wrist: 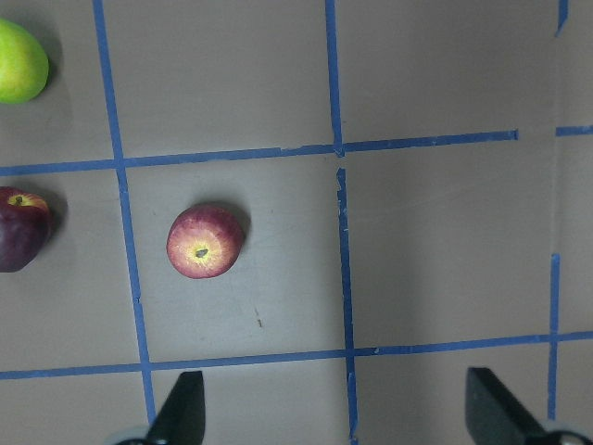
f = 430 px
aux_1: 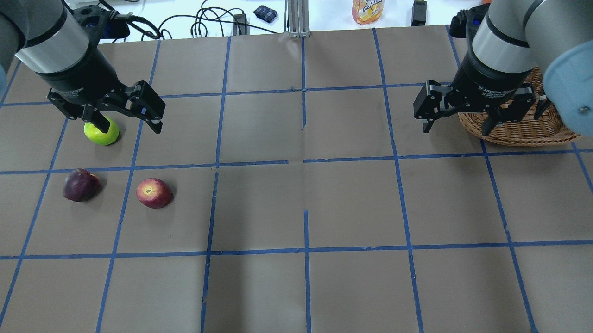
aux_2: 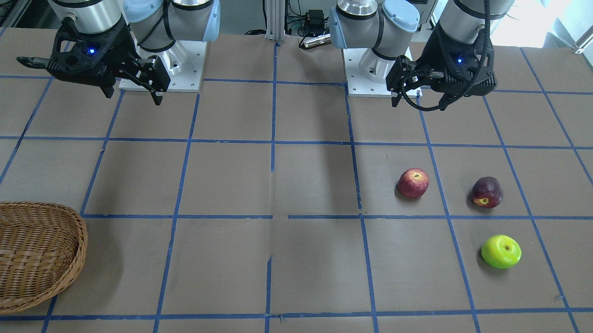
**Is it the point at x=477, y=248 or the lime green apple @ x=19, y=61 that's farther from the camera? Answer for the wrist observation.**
point at x=477, y=248

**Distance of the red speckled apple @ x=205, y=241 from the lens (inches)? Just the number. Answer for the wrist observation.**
16.4

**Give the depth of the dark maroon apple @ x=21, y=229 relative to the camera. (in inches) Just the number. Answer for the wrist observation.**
16.6

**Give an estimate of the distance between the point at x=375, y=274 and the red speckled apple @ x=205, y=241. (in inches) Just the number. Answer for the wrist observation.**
7.7

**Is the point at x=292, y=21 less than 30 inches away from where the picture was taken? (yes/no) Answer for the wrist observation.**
Yes.

